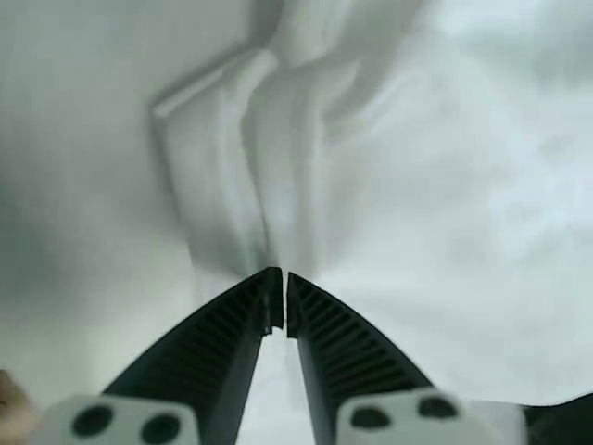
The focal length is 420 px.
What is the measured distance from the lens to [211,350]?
0.307 feet

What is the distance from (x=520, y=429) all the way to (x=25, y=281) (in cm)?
18.0

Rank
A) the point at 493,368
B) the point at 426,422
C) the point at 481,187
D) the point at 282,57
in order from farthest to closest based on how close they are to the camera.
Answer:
the point at 493,368
the point at 481,187
the point at 282,57
the point at 426,422

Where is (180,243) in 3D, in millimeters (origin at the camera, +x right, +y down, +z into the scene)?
(-35, 6, 119)

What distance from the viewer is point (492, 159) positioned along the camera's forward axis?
126 millimetres

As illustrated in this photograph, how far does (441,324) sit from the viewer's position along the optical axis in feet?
0.47

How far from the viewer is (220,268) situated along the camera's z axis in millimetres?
123

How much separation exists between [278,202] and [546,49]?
0.288 ft

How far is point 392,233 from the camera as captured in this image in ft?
0.42

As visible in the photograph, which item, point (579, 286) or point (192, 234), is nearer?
point (192, 234)

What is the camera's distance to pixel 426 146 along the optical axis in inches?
4.76

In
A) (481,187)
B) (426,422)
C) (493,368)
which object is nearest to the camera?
(426,422)

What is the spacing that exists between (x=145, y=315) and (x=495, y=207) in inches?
4.41

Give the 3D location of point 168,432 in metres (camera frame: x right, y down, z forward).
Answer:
(-0.023, 0.036, 0.071)

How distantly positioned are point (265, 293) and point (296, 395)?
0.150 feet

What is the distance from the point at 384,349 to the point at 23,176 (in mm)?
99

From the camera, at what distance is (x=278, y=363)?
0.443ft

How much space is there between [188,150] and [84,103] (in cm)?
2.7

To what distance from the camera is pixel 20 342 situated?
0.393ft

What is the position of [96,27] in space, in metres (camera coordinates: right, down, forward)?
(-0.049, -0.046, 0.099)

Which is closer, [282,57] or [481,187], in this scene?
[282,57]

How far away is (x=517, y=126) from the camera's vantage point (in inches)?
4.92

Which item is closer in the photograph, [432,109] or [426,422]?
[426,422]
